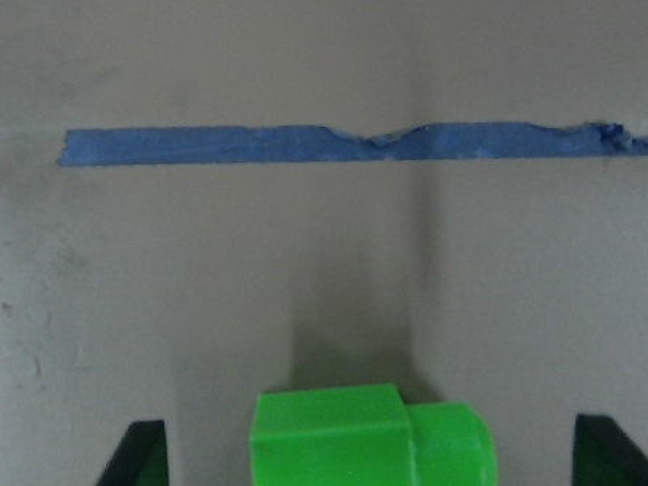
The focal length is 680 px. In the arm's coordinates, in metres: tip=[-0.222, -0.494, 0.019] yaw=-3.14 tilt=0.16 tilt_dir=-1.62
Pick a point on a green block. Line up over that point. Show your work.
Green block: at (350, 463)
Where the gripper would land: (366, 434)
Error right in the picture: about -0.004 m
Error up in the picture: about -0.005 m
Picture right, in the arm's axes = (cos(yaw), sin(yaw)) = (cos(-3.14), sin(-3.14)) = (-1.000, -0.002)
Picture up, in the arm's axes = (-sin(yaw), cos(yaw)) = (0.002, -1.000)
Move = error right * picture right + error up * picture up = -0.004 * (-1.000, -0.002) + (-0.005) * (0.002, -1.000) = (0.004, 0.005) m
Target = tip + move = (-0.222, -0.494) + (0.004, 0.005) = (-0.218, -0.489) m
Length of the move = sqrt(0.004^2 + 0.005^2) = 0.006 m
Lined up before moving (within 0.02 m)? 0.006 < 0.02, so yes
